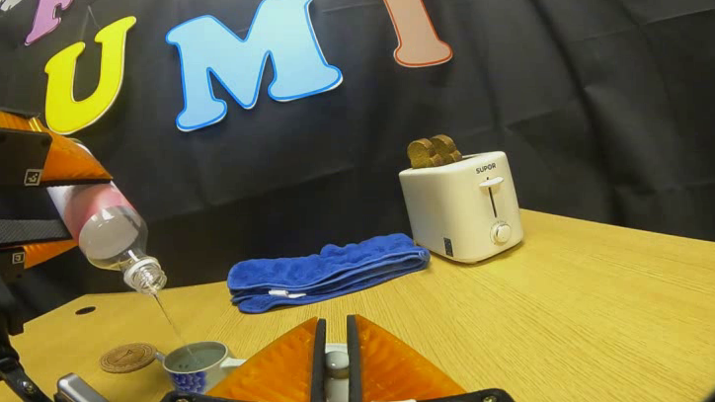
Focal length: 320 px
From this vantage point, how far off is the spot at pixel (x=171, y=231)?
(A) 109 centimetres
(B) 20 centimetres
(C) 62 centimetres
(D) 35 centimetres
(C) 62 centimetres
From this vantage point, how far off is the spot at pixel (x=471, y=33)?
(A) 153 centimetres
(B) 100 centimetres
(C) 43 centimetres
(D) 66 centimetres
(D) 66 centimetres
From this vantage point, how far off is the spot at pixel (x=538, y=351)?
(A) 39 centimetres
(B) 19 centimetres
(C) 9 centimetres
(B) 19 centimetres
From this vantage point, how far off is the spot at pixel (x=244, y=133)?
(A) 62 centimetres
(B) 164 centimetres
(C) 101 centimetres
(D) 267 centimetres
(A) 62 centimetres
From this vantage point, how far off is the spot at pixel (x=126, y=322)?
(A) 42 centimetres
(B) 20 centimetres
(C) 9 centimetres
(A) 42 centimetres
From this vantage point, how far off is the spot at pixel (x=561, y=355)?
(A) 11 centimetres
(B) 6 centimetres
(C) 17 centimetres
(C) 17 centimetres
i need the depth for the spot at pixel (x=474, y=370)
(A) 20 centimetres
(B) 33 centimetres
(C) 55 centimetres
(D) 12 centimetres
(A) 20 centimetres
